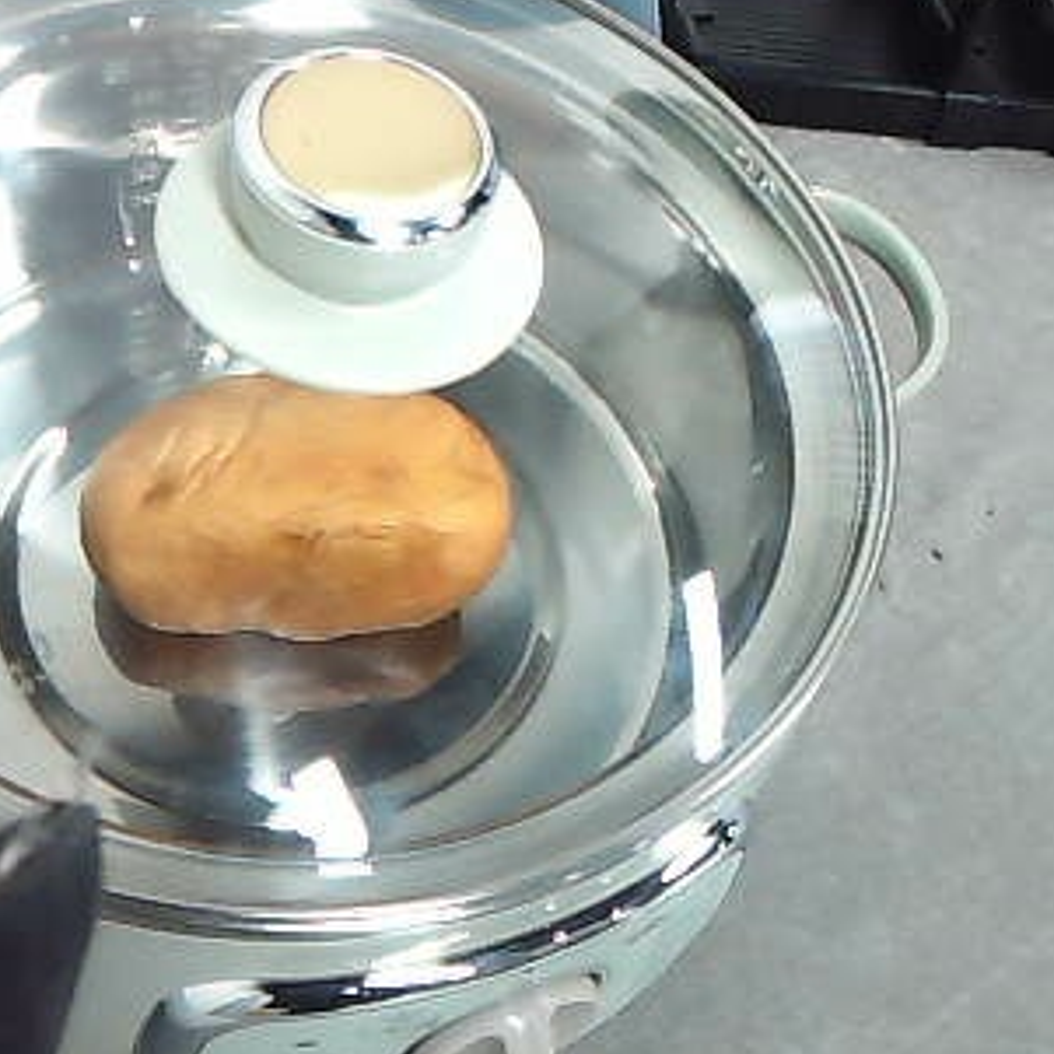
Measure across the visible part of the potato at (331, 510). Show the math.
Real size ≈ 9.2 cm
Opposite edges: (85, 496), (508, 521)
Apparent size = √((508 − 85)² + (521 − 496)²) = 424 px
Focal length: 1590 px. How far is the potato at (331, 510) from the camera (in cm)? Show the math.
Distance from the camera = focal length × real size / apparent size = 1590 × 9.2 / 424 = 34.5 cm
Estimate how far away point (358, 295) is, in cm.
28.4
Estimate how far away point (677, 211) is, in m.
0.397
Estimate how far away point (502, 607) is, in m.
0.418
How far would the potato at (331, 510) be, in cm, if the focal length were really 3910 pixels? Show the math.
Distance from the camera = focal length × real size / apparent size = 3910 × 9.2 / 424 = 84.8 cm
